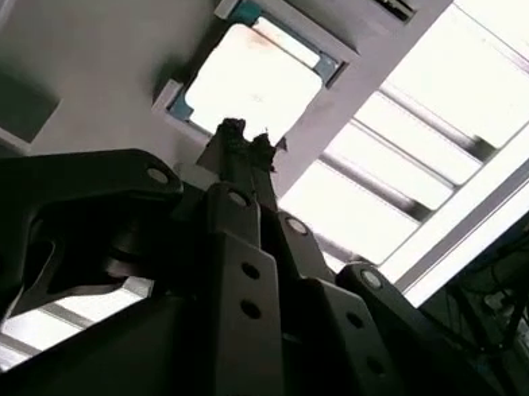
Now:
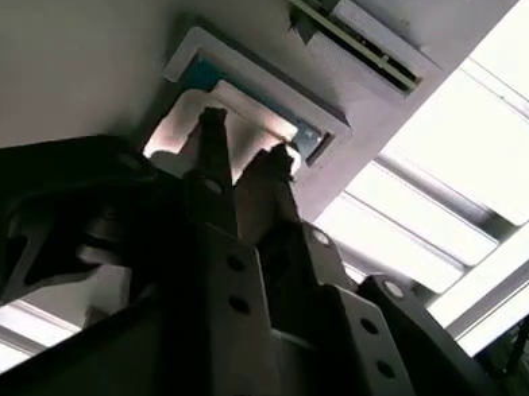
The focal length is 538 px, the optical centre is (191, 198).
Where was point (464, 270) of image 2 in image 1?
[454, 189]
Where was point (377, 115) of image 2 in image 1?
[381, 47]
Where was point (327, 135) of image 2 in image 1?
[343, 63]
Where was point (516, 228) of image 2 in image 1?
[496, 150]
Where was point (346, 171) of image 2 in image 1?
[355, 100]
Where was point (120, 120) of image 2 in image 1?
[172, 57]
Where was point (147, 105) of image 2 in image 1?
[198, 42]
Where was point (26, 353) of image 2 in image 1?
hidden
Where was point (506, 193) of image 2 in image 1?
[487, 120]
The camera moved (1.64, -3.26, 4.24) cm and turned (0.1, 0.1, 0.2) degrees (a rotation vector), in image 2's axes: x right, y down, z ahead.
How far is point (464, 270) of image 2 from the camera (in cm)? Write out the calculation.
In image 1: (454, 189)
Lens distortion: small
Without the rotation = (454, 189) rotated by (-0.1, -0.1, -0.2) degrees = (453, 189)
Disparity in y = 189 - 270 = -81 px
Pixels from centre = 189 - 198 = -9 px
Depth = (focal length * move down - pixels from centre * move ahead) / disparity = (538 * (-3.26) - (-9) * 4.24) / (-81) = (-1753.88 - (-38.16)) / (-81) = -1715.72 / (-81) = 21.2 cm
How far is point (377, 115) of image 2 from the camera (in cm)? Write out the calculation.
In image 1: (381, 47)
Lens distortion: small
Without the rotation = (381, 47) rotated by (-0.1, -0.1, -0.2) degrees = (379, 47)
Disparity in y = 47 - 115 = -68 px
Pixels from centre = 47 - 198 = -151 px
Depth = (focal length * move down - pixels from centre * move ahead) / disparity = (538 * (-3.26) - (-151) * 4.24) / (-68) = (-1753.88 - (-640.24)) / (-68) = -1113.64 / (-68) = 16.4 cm
